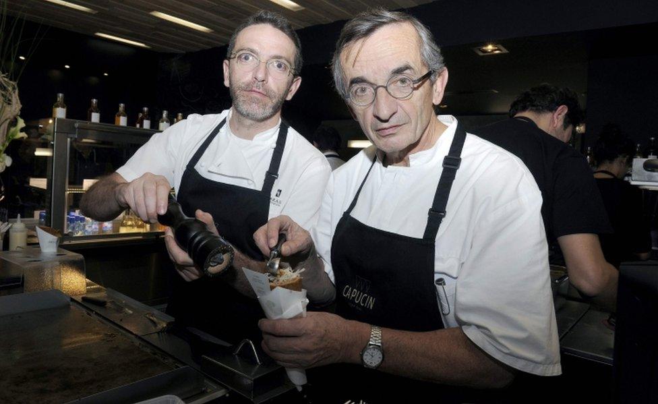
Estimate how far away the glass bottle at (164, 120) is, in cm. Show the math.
Endpoints: (163, 110), (163, 131)
Real span ≈ 21.1 cm
Span in the image = 131 - 110 = 21 px
Focal length ≈ 470 px
Distance = focal length · real span / span in the image = 470 · 21.1 / 21 = 472.2 cm
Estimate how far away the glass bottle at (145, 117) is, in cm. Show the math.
Endpoints: (145, 106), (145, 129)
Real span ≈ 22.7 cm
Span in the image = 129 - 106 = 23 px
Distance = focal length · real span / span in the image = 470 · 22.7 / 23 = 463.9 cm
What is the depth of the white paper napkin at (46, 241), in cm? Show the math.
Endpoints: (46, 226), (46, 254)
Real span ≈ 13.0 cm
Span in the image = 254 - 226 = 28 px
Distance = focal length · real span / span in the image = 470 · 13.0 / 28 = 218.2 cm
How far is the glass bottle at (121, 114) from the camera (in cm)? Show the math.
Endpoints: (121, 103), (121, 126)
Real span ≈ 22.5 cm
Span in the image = 126 - 103 = 23 px
Distance = focal length · real span / span in the image = 470 · 22.5 / 23 = 459.8 cm
